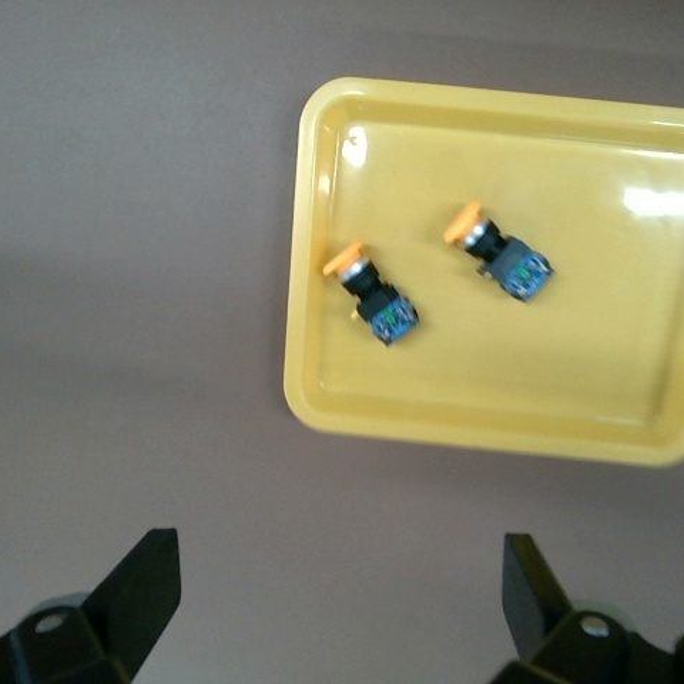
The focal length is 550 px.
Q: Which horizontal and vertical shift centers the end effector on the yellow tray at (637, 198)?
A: 0.210 meters right and 0.141 meters up.
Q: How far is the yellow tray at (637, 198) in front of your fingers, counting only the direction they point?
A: 0.275 meters.
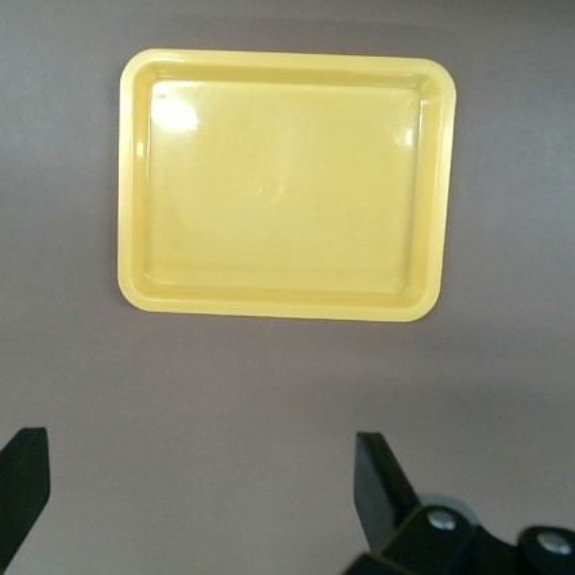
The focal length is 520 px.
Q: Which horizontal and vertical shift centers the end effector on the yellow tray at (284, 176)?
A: 0.060 meters right and 0.095 meters up.
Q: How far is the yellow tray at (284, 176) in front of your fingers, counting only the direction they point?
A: 0.406 meters.
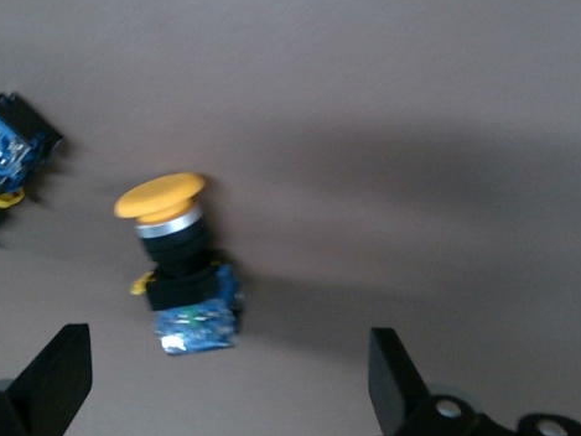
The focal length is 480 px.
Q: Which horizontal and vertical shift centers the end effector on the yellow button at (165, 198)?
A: 0.032 meters left and 0.040 meters up.
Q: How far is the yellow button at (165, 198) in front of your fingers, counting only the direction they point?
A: 0.047 meters.
